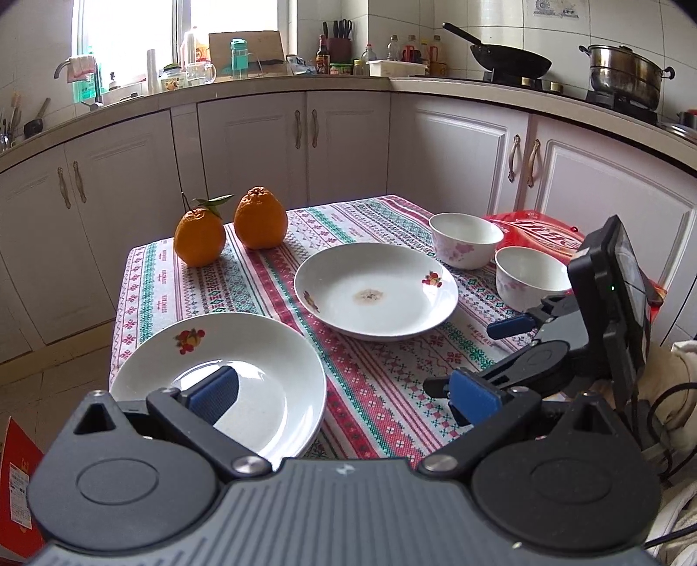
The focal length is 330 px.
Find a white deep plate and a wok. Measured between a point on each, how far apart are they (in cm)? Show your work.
White deep plate: at (371, 291), depth ≈ 38.7 cm
Wok: at (514, 62), depth ≈ 77.4 cm
Difference in the image plane ≈ 94.3 cm
Depth difference = 77.4 − 38.7 = 38.7 cm
Distance = √(difference in the image plane² + depth difference²) = √(94.3² + 38.7²) = 101.9 cm
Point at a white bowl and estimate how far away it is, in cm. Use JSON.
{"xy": [470, 244], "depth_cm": 39.3}
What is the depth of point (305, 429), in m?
0.21
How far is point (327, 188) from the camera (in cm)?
123.6
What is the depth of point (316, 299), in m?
0.36
